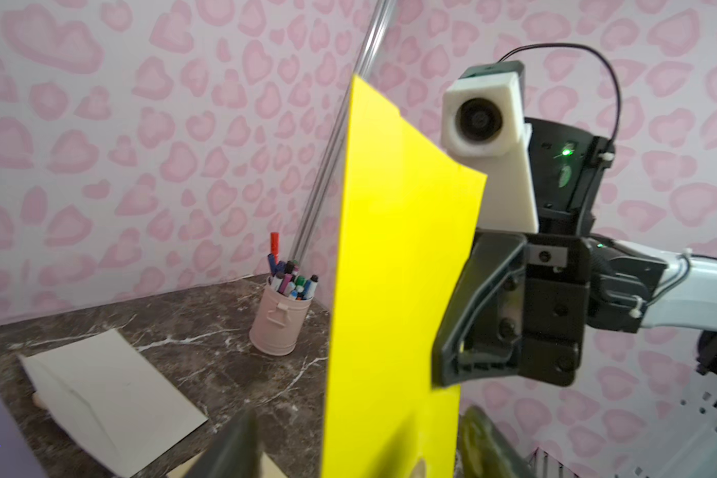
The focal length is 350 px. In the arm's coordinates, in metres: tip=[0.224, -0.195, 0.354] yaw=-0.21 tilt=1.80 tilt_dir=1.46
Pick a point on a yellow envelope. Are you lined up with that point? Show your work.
Yellow envelope: pixel (399, 264)
Where the gripper would land, going straight down: (358, 424)
Offset right in the image ≈ -0.006 m (measured parallel to the ground, though from here the point appears right of the landing spot)
Offset up in the image ≈ 0.007 m
Image right, in the arm's axes = (cos(yaw), sin(yaw)) = (cos(-0.21), sin(-0.21)) = (0.978, -0.208)
Image up, in the arm's axes = (-sin(yaw), cos(yaw)) = (0.208, 0.978)
Move = offset right × image right + offset up × image up = -0.006 × (0.978, -0.208) + 0.007 × (0.208, 0.978) = (-0.004, 0.008) m
Goal = tip + move = (0.224, -0.195) + (-0.004, 0.008) = (0.220, -0.187) m
Length of the move = √((-0.004)² + 0.008²) = 0.009 m
Lined up (within 0.02 m)? 0.009 < 0.02, so yes
